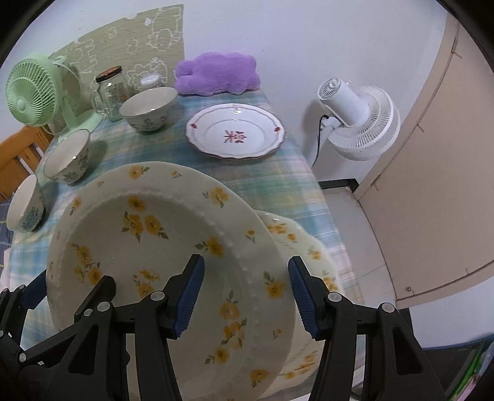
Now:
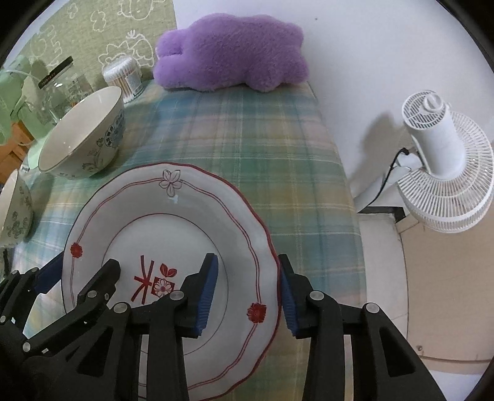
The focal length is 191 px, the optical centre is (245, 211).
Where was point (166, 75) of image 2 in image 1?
[184, 86]
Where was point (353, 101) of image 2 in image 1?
[290, 96]
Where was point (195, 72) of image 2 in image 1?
[202, 85]
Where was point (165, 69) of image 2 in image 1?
[183, 83]
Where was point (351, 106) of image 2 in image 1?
[290, 100]
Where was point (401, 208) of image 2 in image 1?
[354, 179]
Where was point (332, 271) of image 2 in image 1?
[284, 147]
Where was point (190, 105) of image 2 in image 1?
[200, 102]
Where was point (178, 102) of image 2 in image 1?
[192, 101]
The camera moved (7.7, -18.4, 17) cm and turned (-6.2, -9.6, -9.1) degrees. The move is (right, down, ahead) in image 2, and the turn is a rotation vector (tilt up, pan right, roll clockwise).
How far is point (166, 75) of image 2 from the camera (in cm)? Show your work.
In image 1: (184, 86)
Lens distortion: too large to triangulate
Depth by eye ≈ 20.3 cm
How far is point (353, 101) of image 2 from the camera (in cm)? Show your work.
In image 1: (290, 96)
Lens distortion: too large to triangulate
Depth by eye ≈ 32.2 cm
